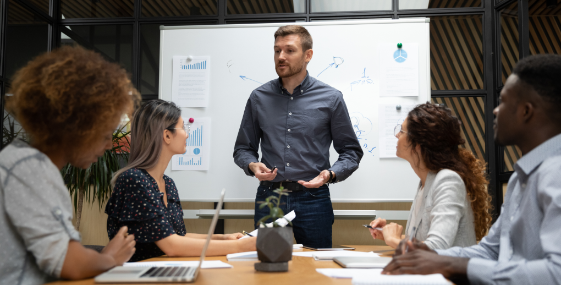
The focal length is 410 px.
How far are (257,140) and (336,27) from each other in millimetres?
1159

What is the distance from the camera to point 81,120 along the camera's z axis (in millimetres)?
1089

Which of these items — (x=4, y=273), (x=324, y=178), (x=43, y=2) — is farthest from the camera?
(x=43, y=2)

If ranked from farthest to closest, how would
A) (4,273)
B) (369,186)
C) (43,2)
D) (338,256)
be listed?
(43,2)
(369,186)
(338,256)
(4,273)

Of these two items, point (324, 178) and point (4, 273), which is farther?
point (324, 178)

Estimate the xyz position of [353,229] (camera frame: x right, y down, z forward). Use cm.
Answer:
(62, 73, 348)

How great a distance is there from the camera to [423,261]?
1.09 metres

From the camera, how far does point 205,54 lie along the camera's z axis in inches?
131

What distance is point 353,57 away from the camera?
3215 millimetres

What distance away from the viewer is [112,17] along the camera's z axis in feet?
12.9

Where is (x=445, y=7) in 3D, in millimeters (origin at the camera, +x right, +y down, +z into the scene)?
(1472, -1198, 3680)

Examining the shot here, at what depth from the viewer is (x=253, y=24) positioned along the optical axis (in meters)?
3.33

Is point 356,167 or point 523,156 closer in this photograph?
point 523,156

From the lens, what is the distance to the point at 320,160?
2605mm

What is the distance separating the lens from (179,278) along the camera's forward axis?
3.32ft

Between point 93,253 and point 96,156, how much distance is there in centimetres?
29

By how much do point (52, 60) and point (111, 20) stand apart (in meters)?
3.12

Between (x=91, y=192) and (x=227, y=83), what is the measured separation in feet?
5.48

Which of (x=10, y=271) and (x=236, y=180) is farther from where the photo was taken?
(x=236, y=180)

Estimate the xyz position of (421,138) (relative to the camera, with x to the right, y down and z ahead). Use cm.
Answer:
(62, -2, 181)

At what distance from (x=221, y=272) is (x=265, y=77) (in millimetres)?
2273

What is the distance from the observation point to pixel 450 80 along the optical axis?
3.68 meters

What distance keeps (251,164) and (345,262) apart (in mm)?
1294
